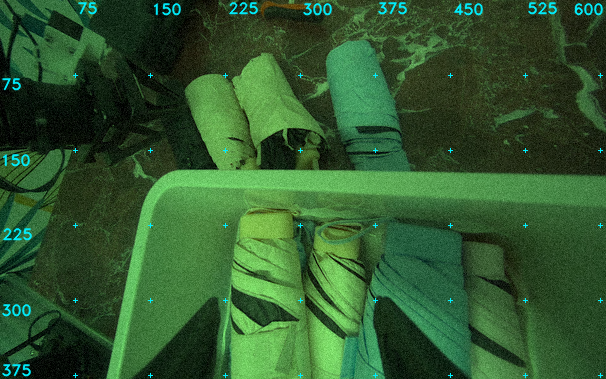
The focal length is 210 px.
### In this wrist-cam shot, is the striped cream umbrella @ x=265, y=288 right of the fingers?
no

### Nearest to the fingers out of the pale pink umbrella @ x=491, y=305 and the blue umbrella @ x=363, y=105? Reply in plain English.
Of the blue umbrella @ x=363, y=105 and the pale pink umbrella @ x=491, y=305, the fingertips are closer to the pale pink umbrella.

